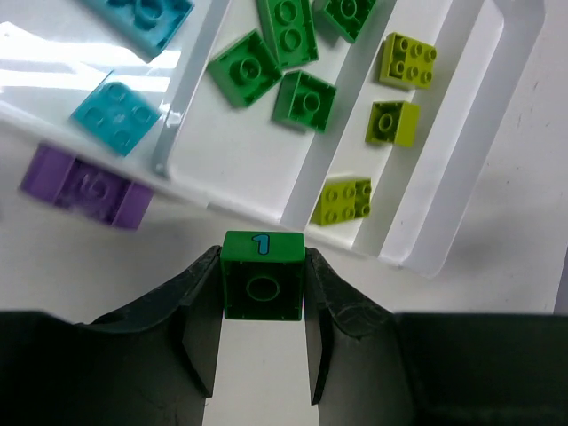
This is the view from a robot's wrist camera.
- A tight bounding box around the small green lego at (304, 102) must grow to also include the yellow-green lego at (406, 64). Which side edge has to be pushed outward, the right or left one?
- Right
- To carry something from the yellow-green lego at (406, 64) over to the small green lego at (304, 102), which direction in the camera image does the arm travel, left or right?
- Left
